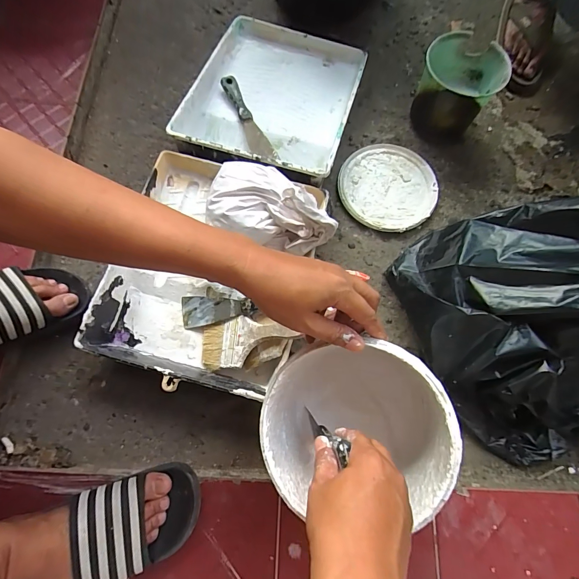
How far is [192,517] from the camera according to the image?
0.422 metres

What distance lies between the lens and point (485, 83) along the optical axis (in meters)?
0.615

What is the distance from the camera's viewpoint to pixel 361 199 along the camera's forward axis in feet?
2.070

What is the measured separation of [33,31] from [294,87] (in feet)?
1.937

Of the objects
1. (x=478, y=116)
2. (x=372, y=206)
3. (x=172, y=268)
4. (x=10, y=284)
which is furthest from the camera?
(x=478, y=116)

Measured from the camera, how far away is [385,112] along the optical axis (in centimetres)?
70.3

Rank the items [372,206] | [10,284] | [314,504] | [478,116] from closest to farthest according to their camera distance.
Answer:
[314,504] → [10,284] → [372,206] → [478,116]

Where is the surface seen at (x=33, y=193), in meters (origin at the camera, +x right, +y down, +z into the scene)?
(-0.194, -0.072, 0.259)

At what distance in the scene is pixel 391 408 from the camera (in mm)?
485

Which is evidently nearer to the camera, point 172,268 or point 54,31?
point 172,268

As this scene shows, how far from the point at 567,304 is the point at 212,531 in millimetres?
517

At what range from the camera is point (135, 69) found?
0.771 meters

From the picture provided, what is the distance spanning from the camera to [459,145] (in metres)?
0.684

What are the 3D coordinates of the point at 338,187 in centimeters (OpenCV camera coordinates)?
(9.1, -19.1, 63.8)

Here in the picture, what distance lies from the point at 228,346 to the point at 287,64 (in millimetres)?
607

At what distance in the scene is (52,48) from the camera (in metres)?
0.722

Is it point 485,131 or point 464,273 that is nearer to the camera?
point 464,273

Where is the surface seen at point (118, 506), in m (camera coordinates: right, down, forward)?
(-0.202, 0.257, 0.406)

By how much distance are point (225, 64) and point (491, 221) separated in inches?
23.53

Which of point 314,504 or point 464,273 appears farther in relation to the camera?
point 464,273

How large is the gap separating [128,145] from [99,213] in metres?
0.501

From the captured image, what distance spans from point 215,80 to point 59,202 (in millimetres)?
529

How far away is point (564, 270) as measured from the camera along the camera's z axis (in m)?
0.421
